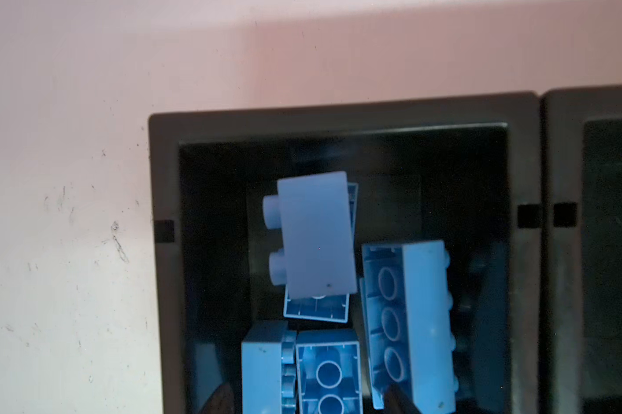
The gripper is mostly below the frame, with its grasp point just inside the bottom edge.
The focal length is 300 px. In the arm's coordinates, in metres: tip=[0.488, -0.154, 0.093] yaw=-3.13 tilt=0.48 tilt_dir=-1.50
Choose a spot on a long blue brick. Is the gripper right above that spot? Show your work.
Long blue brick: at (409, 324)
Where the gripper would land: (310, 344)
Gap right in the image ≈ 0.038 m
Gap up in the image ≈ 0.019 m
Image right, in the arm's axes = (cos(yaw), sin(yaw)) = (cos(-3.13), sin(-3.13)) = (-1.000, -0.012)
Image up, in the arm's axes = (-sin(yaw), cos(yaw)) = (0.012, -1.000)
Move = gap right · image right + gap up · image up = 0.038 · (-1.000, -0.012) + 0.019 · (0.012, -1.000) = (-0.038, -0.019) m
Target = tip + move = (0.488, -0.154) + (-0.038, -0.019) = (0.450, -0.173) m
Length of the move = √((-0.038)² + (-0.019)²) = 0.042 m
Lined up (within 0.02 m)? 0.042 ≥ 0.02, so no
